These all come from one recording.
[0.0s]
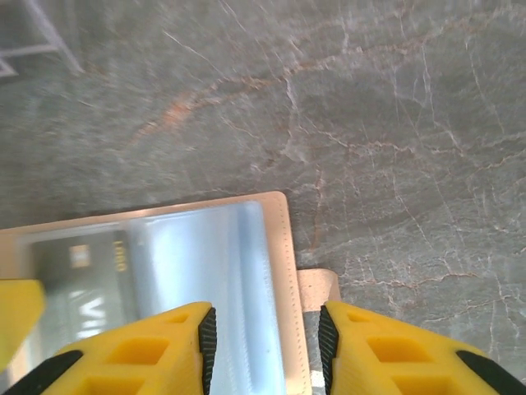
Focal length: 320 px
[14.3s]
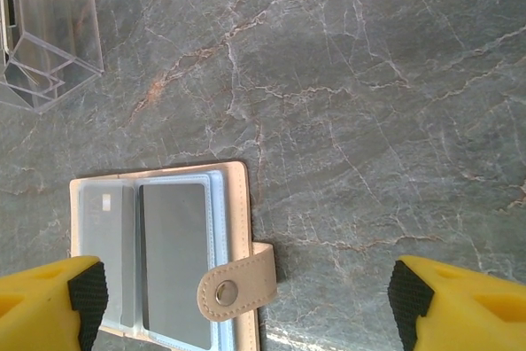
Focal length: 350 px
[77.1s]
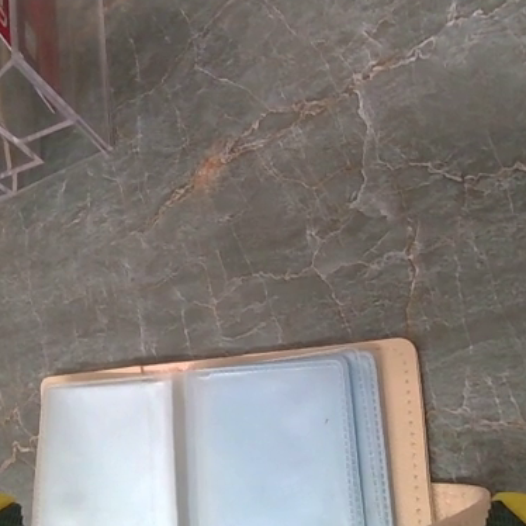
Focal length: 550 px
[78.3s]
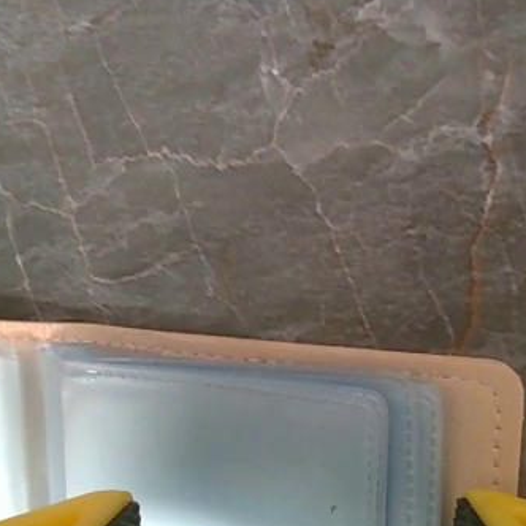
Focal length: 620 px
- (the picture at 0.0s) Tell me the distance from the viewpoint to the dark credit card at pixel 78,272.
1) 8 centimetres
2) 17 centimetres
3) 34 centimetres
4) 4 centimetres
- 2)
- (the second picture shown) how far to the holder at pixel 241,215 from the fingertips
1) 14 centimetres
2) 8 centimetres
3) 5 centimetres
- 2)
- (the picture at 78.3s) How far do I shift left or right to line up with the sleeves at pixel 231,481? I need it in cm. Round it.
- left by 1 centimetre
